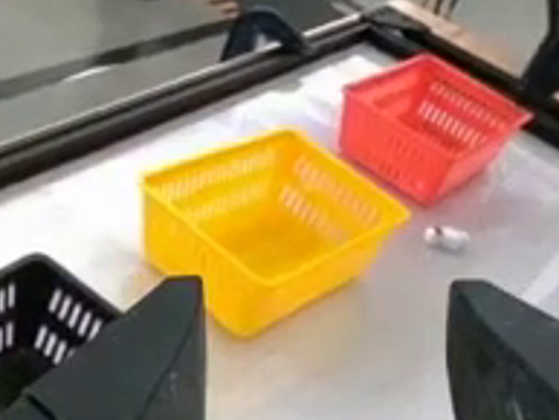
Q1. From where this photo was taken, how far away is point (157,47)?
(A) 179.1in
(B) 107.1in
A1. (B)

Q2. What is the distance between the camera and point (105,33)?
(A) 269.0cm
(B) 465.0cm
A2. (A)

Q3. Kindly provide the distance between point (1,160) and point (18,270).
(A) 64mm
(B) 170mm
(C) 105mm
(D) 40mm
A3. (B)

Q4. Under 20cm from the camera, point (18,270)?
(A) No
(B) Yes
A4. (A)

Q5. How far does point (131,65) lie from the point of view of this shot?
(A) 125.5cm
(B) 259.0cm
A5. (B)

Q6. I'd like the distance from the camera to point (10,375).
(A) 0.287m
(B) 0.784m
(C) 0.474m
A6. (C)

